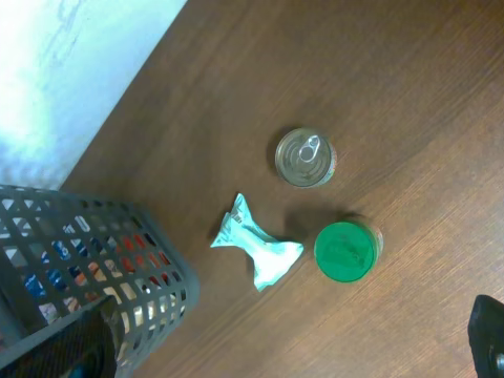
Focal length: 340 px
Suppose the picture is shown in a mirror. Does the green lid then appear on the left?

yes

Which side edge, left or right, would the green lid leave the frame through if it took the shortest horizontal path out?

right

